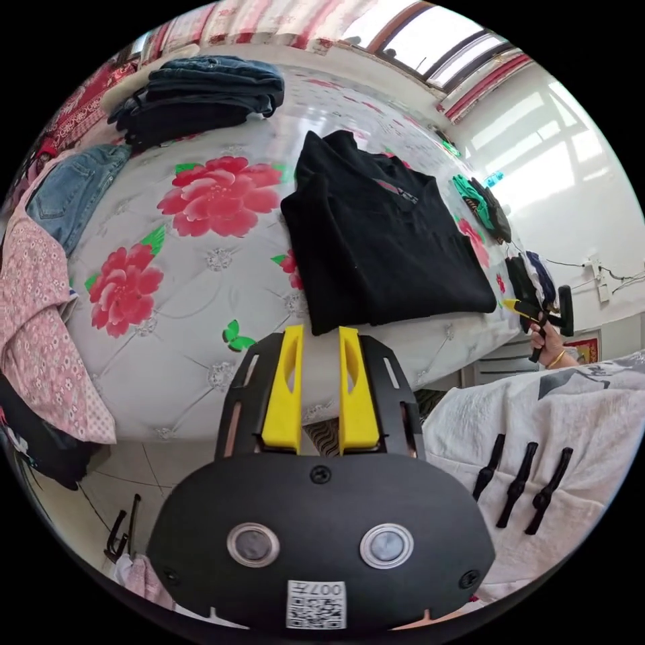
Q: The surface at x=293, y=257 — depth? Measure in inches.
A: 9.5
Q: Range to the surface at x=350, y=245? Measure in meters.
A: 0.258
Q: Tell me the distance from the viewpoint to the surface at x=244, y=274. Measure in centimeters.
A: 21.6
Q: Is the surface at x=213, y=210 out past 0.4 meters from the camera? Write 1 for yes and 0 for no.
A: 0
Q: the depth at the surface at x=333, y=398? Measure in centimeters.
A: 22.8
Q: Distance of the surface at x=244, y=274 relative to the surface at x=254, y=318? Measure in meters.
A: 0.058
